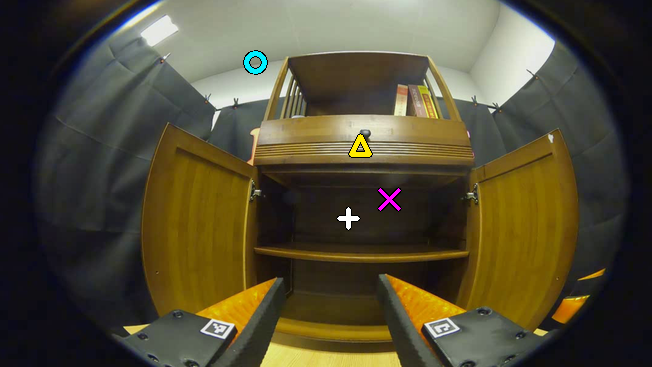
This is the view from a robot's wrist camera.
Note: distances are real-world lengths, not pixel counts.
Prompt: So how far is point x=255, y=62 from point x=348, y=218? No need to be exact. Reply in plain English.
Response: Measured in 3D, the distance from point x=255, y=62 to point x=348, y=218 is 254 cm.

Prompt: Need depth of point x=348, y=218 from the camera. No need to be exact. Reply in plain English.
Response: From the lens, point x=348, y=218 is about 76 cm away.

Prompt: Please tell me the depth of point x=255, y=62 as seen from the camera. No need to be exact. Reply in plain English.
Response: The estimated depth of point x=255, y=62 from the camera is 199 cm.

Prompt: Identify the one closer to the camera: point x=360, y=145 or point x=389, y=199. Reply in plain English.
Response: Of point x=360, y=145 and point x=389, y=199, the one in front from the camera's view is point x=360, y=145.

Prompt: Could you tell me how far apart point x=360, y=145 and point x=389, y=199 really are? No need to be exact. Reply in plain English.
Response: Point x=360, y=145 and point x=389, y=199 are 38 cm apart.

